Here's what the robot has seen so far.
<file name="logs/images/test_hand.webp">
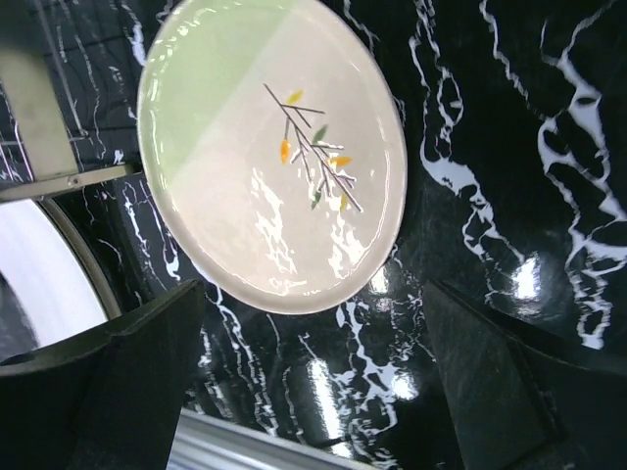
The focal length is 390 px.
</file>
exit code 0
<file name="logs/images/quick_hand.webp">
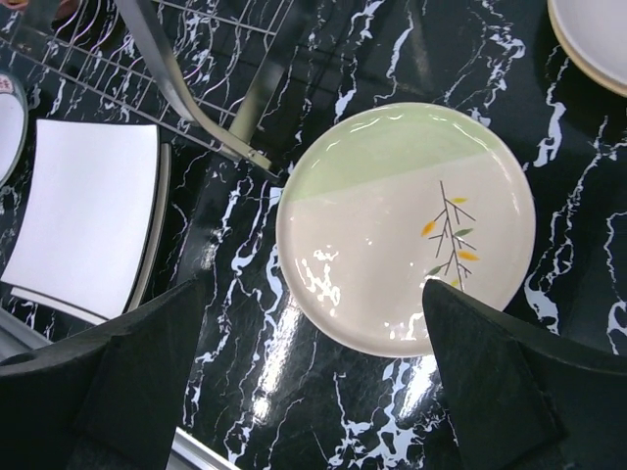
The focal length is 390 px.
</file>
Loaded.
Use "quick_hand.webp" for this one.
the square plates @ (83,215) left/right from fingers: Left 266 mm.
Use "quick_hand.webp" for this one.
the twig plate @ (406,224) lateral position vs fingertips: Right 76 mm.
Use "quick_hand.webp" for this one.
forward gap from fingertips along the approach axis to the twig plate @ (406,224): 132 mm.
